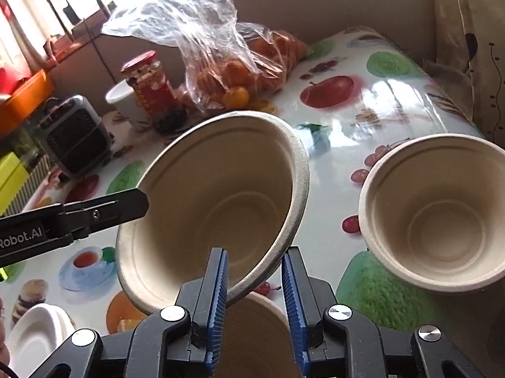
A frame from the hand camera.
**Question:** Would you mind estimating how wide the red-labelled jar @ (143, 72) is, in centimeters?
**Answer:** About 6.2 cm.

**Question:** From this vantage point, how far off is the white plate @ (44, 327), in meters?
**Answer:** About 0.261 m.

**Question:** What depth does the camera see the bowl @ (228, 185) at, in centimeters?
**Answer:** About 20.7 cm.

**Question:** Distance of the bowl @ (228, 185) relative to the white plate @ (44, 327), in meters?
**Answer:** About 0.296 m.

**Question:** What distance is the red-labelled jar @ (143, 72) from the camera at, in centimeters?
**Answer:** About 42.2 cm.

